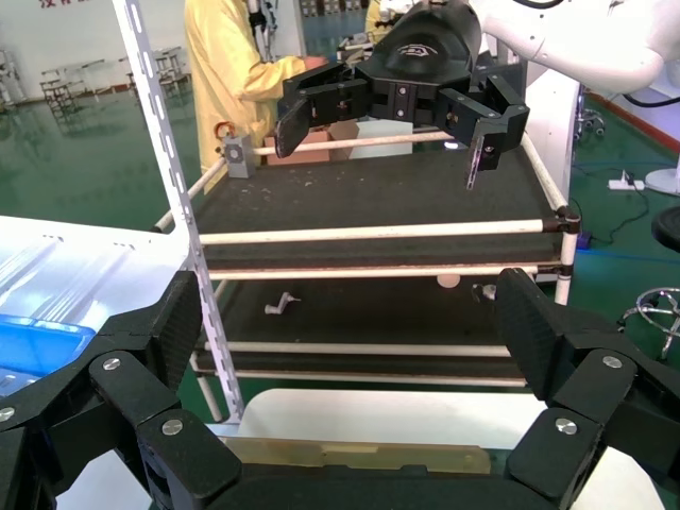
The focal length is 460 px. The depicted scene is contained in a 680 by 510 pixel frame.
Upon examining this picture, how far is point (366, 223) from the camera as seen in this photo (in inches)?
47.84

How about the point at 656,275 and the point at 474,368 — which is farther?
the point at 656,275

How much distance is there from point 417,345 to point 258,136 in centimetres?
96.1

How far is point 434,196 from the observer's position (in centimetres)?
131.0

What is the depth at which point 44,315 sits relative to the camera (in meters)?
0.53

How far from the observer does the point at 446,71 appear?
1.016 feet

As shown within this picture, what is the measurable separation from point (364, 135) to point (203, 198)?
2.534ft

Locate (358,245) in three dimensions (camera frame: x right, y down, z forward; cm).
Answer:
(4.4, -2.2, 113.7)

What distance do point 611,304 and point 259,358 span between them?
1.55 m

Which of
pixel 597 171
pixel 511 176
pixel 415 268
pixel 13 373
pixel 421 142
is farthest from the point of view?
pixel 597 171

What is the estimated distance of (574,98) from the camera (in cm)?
174.6

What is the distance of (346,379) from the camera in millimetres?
1328

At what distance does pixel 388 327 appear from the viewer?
1433 millimetres

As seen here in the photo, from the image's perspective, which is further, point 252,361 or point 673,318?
point 673,318

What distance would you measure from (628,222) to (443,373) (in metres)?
1.89

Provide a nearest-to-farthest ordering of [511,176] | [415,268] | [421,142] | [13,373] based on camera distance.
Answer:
[13,373]
[415,268]
[511,176]
[421,142]

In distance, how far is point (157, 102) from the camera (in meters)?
0.54

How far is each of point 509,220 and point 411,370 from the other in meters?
0.52

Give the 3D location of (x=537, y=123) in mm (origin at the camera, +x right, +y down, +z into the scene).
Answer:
(764, -511, 1831)

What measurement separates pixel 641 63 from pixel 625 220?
2.47m

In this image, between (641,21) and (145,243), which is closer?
(641,21)

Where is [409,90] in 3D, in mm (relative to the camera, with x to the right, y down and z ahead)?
(45, -107, 303)

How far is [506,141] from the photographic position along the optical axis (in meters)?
0.26
